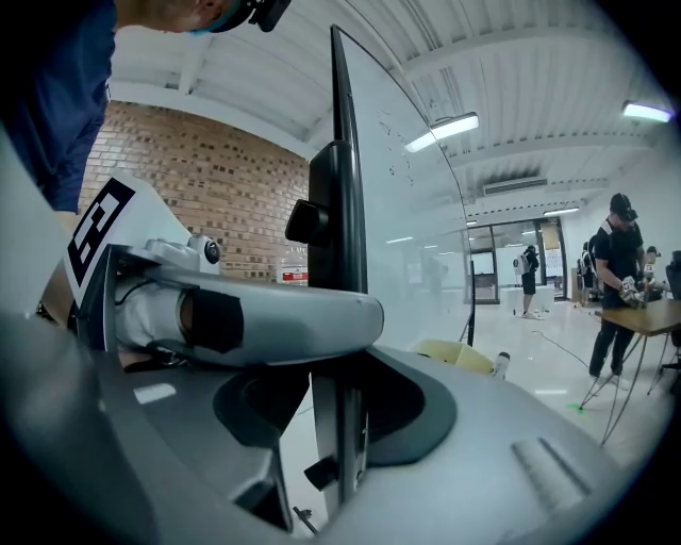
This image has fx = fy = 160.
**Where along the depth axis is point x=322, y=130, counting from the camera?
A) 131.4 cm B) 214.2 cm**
A

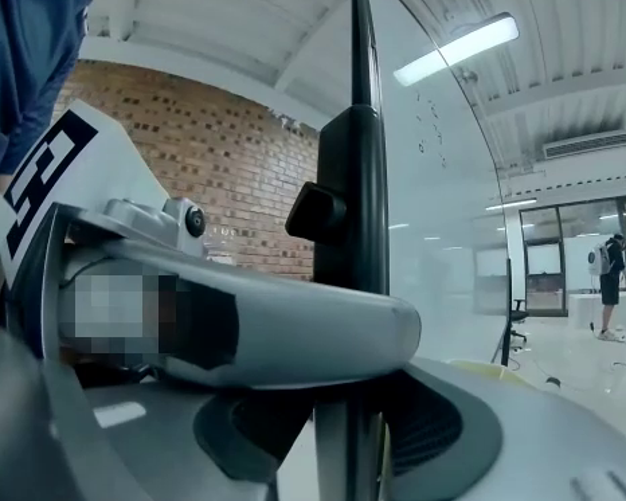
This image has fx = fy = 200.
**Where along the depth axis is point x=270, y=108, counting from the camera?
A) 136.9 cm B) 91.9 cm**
A

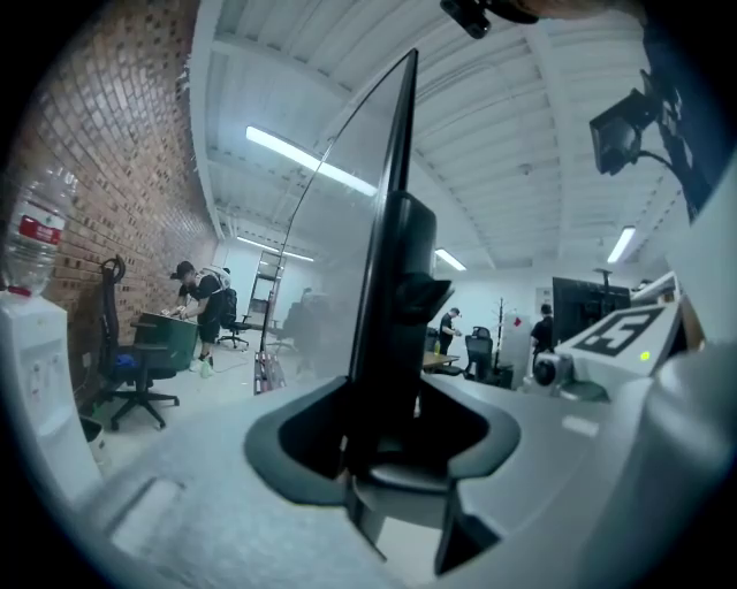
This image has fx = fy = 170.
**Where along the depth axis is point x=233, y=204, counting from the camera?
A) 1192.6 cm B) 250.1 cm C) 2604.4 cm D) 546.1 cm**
B

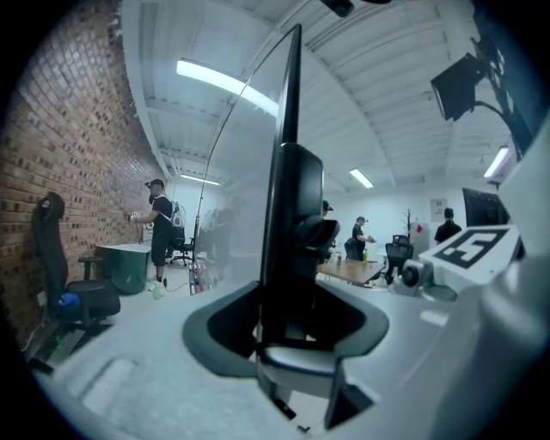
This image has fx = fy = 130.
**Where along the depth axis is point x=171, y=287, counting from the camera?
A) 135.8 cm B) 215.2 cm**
A

